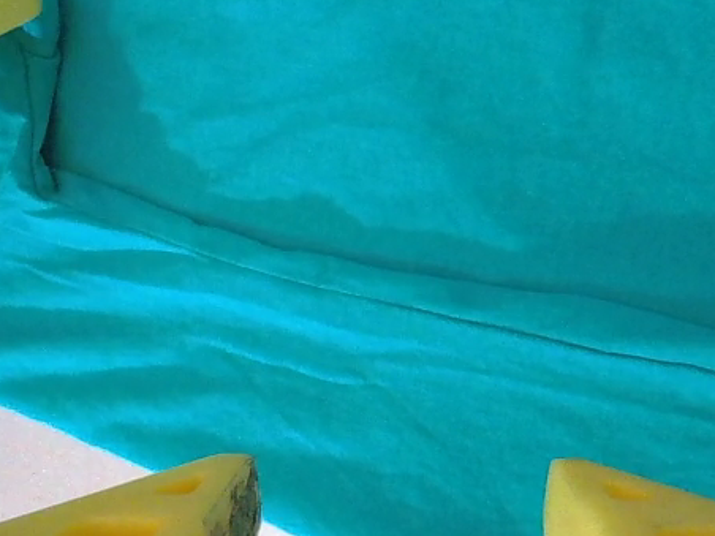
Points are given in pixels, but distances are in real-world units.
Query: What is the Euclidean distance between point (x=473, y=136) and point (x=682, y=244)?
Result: about 2.6 inches
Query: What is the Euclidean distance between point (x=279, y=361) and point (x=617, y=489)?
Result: about 5.7 inches
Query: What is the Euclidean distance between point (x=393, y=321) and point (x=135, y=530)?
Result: about 5.0 inches
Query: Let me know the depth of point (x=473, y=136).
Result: about 7.3 inches
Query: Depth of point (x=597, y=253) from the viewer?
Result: about 6.7 inches
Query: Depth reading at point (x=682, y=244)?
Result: about 6.4 inches
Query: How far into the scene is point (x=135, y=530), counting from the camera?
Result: about 2.9 inches
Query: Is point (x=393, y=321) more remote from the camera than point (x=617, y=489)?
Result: yep
